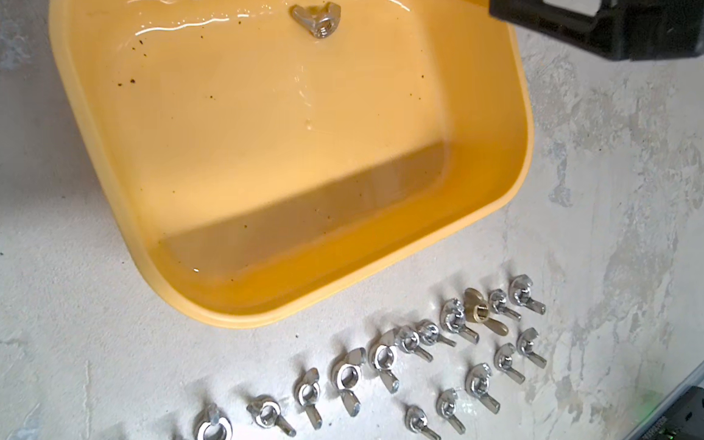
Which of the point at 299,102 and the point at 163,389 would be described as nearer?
the point at 163,389

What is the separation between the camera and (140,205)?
8.36 inches

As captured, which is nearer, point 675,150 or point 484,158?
point 484,158

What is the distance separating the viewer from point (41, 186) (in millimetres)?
195

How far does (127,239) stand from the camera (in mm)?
152

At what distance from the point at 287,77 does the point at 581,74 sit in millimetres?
305

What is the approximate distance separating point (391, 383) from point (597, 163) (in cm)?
30.4

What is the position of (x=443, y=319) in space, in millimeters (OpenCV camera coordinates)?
(68, 71, 307)

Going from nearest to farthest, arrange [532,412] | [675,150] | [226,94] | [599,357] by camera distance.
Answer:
[226,94] → [532,412] → [599,357] → [675,150]

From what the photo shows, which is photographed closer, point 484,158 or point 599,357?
point 484,158

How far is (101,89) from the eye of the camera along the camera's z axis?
0.21 metres

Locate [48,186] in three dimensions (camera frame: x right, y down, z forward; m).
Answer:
(-0.149, -0.015, 0.196)

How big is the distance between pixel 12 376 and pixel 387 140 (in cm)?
24.4

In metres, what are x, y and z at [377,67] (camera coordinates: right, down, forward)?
(0.017, -0.096, 0.289)

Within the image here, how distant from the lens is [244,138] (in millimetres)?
243

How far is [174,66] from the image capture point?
226 mm

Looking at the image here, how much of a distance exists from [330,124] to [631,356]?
1.296 ft

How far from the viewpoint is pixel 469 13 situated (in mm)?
278

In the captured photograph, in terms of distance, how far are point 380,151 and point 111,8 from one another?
0.17 m

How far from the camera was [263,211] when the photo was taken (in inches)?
9.61

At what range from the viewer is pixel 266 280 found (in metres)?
0.23

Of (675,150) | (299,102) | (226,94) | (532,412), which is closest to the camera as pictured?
(226,94)

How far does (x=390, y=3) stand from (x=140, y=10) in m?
0.16
